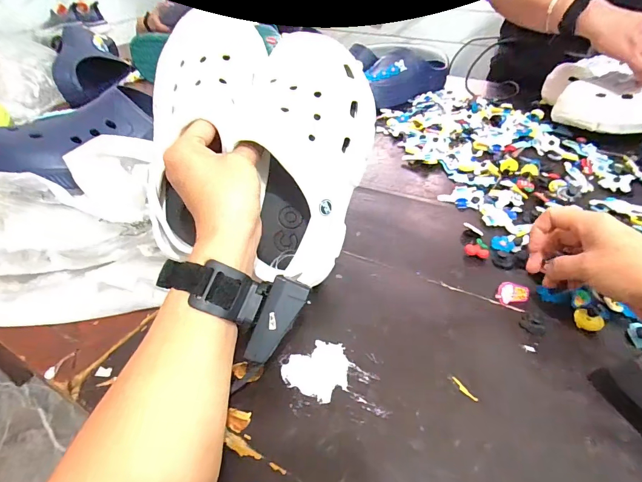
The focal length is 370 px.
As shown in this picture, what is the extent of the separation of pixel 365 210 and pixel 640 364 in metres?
0.324

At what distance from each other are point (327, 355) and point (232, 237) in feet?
0.469

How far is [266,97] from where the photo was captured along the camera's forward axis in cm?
33.7

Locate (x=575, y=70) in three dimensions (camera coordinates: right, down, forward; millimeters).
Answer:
(475, -317, 677)

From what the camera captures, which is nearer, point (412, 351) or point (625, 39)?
point (412, 351)

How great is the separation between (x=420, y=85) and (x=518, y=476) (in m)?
0.739

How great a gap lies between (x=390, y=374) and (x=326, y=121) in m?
0.232

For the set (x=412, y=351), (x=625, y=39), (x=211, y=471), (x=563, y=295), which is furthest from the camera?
(x=625, y=39)

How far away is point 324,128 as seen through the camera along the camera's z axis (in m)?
0.336

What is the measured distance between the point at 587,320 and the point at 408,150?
374 mm

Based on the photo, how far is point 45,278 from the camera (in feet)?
1.378

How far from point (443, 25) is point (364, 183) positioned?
1273mm

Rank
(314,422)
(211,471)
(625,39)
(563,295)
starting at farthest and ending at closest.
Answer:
(625,39) > (563,295) > (314,422) > (211,471)

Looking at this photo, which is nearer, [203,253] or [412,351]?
[203,253]

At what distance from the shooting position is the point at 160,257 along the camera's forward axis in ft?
1.284

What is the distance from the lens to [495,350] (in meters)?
0.333

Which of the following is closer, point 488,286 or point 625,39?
point 488,286

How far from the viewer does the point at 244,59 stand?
0.343 metres

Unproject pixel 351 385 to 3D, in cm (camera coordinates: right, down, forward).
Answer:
(2.6, 12.3, 31.4)

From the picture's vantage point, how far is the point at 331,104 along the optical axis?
34.0cm

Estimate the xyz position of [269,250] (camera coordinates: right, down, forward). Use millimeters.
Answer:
(-51, 9, 367)

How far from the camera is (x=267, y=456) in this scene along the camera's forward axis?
0.275 metres

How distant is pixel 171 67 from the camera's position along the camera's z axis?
1.160ft
